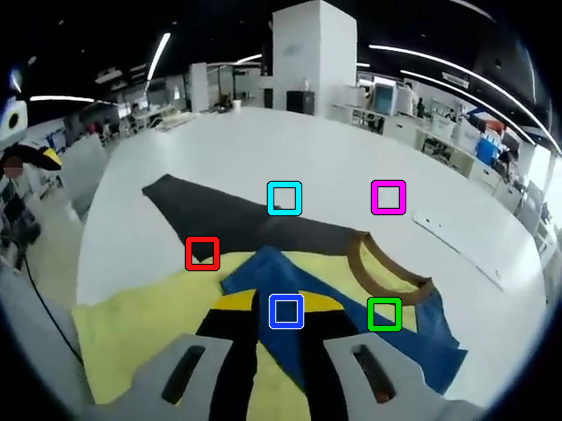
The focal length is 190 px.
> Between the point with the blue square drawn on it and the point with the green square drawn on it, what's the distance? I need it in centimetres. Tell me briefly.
Just about 11.1 centimeters.
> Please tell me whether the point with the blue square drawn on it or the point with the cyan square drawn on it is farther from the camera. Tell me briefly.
The point with the cyan square drawn on it.
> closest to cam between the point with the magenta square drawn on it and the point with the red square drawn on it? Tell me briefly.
Closer: the point with the red square drawn on it
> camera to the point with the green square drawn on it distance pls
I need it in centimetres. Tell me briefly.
About 15.9 centimeters from the camera.
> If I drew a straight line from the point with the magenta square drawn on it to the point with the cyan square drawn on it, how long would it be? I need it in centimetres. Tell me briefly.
About 22.2 centimeters, straight-line.
